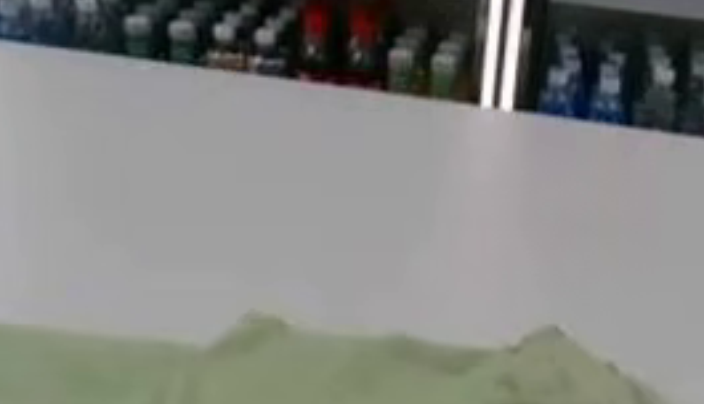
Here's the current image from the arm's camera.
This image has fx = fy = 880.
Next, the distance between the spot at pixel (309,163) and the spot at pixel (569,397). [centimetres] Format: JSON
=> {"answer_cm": 25.5}
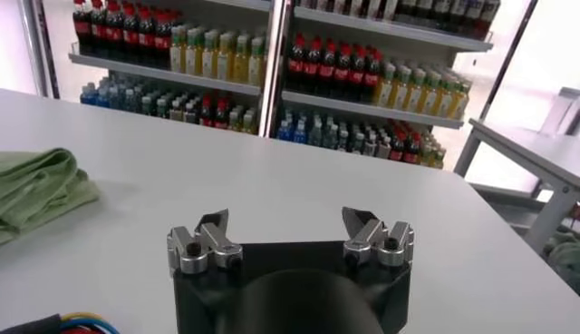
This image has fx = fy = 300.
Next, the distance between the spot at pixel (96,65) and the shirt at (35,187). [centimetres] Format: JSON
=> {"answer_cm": 131.7}
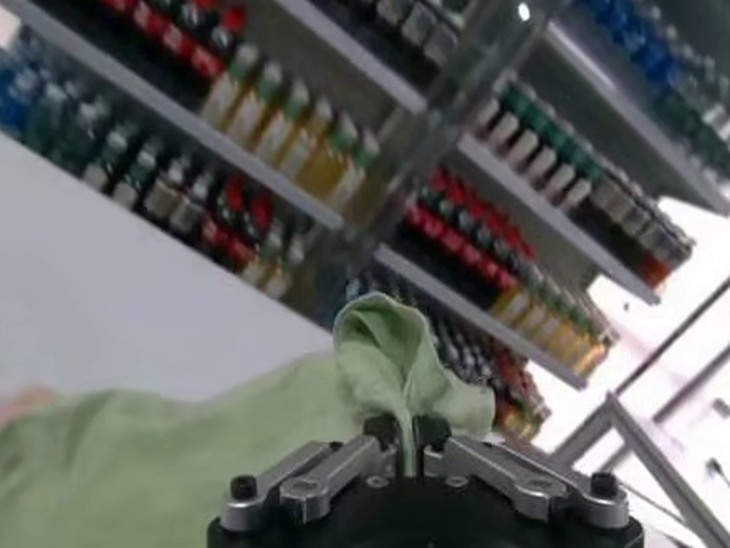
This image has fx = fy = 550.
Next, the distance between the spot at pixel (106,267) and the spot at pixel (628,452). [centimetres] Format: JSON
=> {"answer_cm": 290.7}
